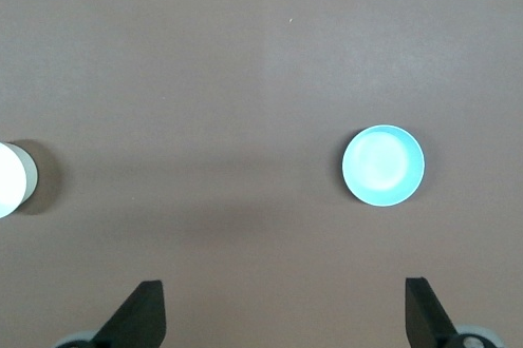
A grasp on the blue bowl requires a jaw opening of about 12 cm.
